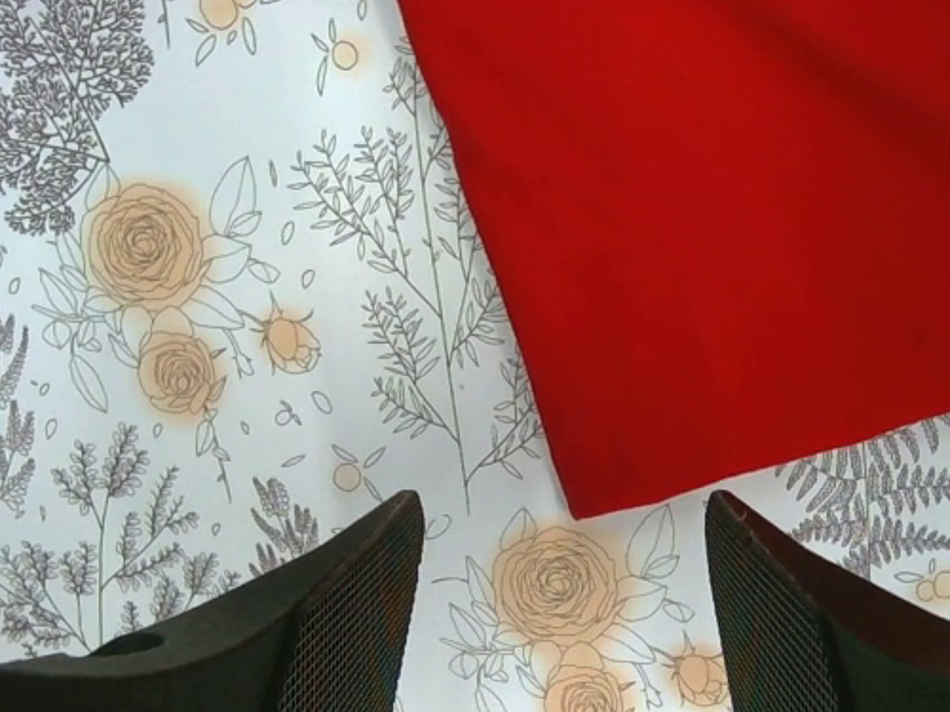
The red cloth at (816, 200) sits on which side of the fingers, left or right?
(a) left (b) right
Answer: b
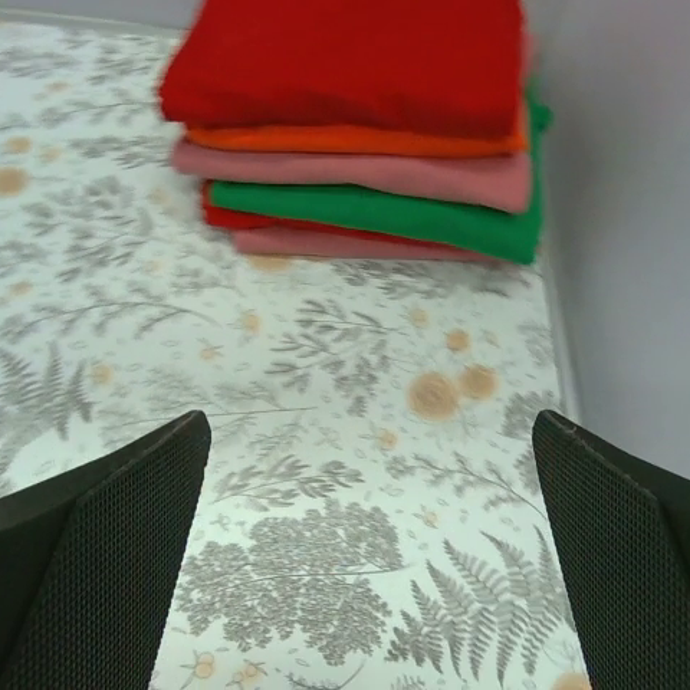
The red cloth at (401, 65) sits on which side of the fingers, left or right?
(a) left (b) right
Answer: b
